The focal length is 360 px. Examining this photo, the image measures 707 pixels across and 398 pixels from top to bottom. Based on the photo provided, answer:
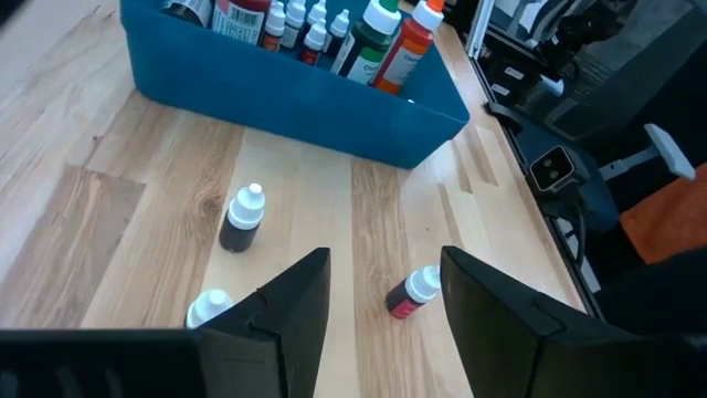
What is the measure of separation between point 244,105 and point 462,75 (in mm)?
418

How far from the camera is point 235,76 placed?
0.236 metres

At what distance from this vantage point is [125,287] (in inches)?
6.74

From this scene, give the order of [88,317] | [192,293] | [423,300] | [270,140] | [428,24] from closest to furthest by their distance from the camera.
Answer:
[88,317]
[192,293]
[423,300]
[270,140]
[428,24]

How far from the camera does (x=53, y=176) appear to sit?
188mm

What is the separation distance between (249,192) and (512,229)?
274 mm

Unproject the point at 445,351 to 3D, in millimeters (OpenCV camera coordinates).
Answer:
(58, 96, 232)

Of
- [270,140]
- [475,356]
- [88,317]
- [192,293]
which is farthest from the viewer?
[270,140]

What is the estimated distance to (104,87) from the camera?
23.8 cm

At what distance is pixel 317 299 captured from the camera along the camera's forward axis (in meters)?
0.086

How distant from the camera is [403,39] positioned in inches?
13.79

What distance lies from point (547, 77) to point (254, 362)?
95.5 centimetres

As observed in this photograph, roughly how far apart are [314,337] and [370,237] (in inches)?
7.14

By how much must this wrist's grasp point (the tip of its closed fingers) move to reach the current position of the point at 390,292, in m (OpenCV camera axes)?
(0.012, 0.040, 0.125)

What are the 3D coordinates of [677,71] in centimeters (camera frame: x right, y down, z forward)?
(128.3, -52.5, 141.3)

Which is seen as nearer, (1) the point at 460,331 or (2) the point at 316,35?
(1) the point at 460,331

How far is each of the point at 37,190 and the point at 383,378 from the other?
0.682 ft

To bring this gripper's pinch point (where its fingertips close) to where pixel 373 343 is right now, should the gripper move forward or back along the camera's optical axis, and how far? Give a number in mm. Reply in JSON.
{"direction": "forward", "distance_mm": 103}

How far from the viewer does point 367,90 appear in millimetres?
251

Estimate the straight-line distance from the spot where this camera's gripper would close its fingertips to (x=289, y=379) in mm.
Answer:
51

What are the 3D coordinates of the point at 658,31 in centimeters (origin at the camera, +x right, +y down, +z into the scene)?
(128.0, -72.4, 149.7)

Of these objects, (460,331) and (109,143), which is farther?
(109,143)

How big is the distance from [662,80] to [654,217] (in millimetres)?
576

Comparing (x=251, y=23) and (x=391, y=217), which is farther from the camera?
(x=391, y=217)

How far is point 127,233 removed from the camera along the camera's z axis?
0.187 metres

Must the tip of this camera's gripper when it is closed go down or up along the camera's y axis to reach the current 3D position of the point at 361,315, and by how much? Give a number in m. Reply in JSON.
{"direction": "down", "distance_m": 0.050}

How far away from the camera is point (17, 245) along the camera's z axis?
0.162m
